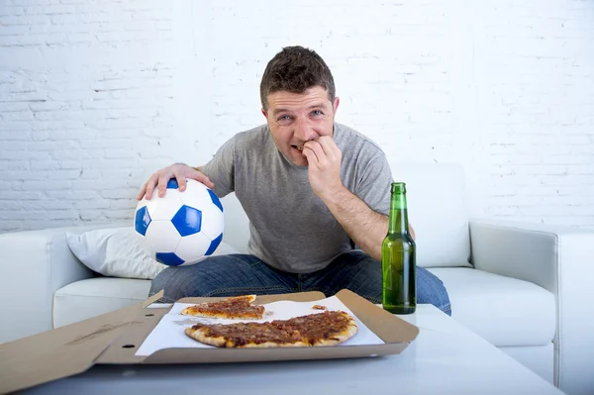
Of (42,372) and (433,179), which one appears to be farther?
(433,179)

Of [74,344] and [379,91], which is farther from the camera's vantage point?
[379,91]

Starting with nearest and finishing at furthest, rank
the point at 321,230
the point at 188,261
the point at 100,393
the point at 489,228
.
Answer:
the point at 100,393
the point at 188,261
the point at 321,230
the point at 489,228

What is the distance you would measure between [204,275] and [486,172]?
1.96 m

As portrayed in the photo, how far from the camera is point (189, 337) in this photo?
0.93m

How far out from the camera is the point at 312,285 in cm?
188

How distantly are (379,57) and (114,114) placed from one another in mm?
1524

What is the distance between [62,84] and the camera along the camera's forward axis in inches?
117

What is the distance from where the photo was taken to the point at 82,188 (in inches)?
118

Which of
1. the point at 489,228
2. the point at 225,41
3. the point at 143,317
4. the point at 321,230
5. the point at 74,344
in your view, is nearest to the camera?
the point at 74,344

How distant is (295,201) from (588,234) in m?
1.09

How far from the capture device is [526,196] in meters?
3.01

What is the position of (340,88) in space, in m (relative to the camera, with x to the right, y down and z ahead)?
(0.24, -0.61, 2.95)

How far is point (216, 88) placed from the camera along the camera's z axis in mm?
2953

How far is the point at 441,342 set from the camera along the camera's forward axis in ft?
3.15

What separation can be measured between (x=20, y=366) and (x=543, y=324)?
5.54 feet

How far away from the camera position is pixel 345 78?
9.68 ft

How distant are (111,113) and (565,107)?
257 cm

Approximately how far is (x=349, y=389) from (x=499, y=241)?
70.1 inches

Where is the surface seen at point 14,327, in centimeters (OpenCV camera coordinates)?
(-108, 50, 202)

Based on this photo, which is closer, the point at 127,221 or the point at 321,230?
the point at 321,230

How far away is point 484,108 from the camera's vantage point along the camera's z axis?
298 cm

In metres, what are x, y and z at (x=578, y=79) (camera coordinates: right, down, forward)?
(1.60, -0.67, 3.00)
